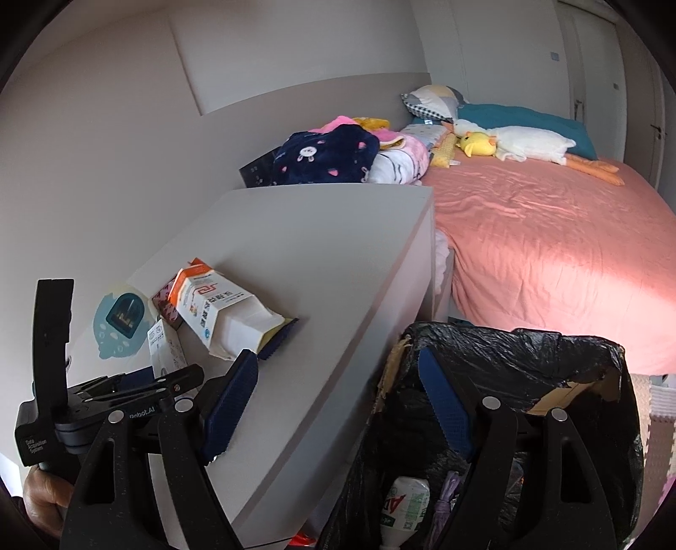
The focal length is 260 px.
Which has more distance from the camera: the spot at (437,330) or the spot at (213,306)?
spot at (437,330)
Which has more distance from the camera: the spot at (252,433) or the spot at (140,219)?
spot at (140,219)
Which has more distance from the camera: the spot at (473,354) or the spot at (137,410)?
spot at (473,354)
